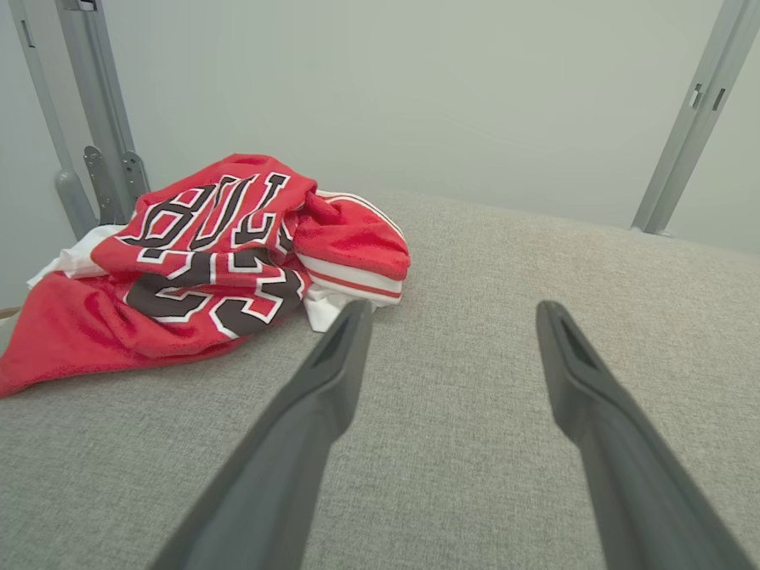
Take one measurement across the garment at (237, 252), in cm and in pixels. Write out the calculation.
True span ≈ 19.5 cm
Edge pixels: (26, 301), (386, 218)
Span in pixels = sqrt((386 - 26)^2 + (301 - 218)^2) = 369 px
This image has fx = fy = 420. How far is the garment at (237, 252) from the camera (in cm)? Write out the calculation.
Distance = focal length * true span / span in pixels = 420 * 19.5 / 369 = 22.2 cm
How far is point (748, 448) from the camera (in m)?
0.21
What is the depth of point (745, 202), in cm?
70.0
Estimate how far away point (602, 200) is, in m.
0.73
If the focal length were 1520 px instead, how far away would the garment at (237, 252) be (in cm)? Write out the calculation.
Distance = focal length * true span / span in pixels = 1520 * 19.5 / 369 = 80.3 cm
